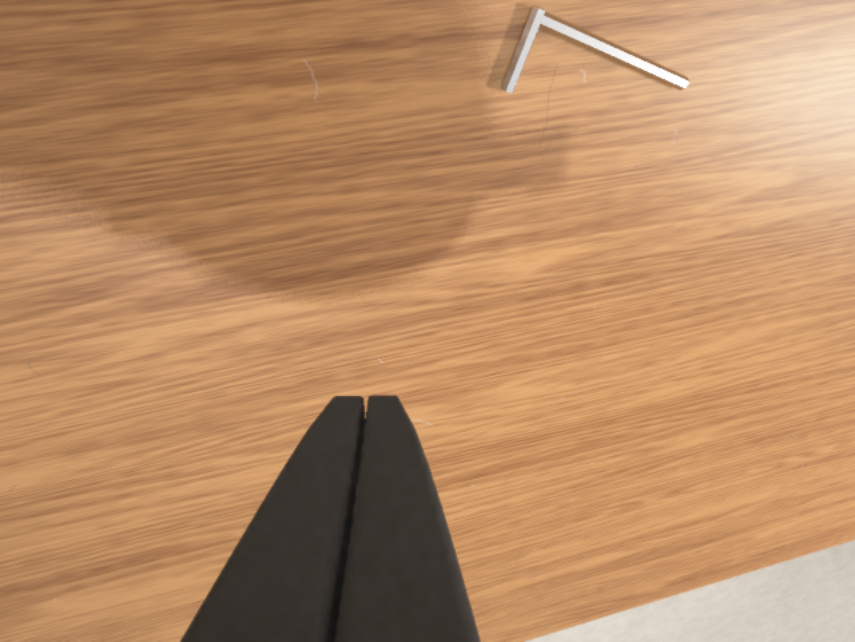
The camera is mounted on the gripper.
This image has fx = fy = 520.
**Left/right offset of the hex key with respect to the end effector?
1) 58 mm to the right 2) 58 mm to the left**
1

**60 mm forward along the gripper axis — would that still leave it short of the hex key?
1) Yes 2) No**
1

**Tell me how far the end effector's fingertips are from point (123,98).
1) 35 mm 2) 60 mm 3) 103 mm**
3

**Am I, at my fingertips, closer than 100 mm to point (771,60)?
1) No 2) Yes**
1

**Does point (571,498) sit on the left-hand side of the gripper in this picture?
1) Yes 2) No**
2

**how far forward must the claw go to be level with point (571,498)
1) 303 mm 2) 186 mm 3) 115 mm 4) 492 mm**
3

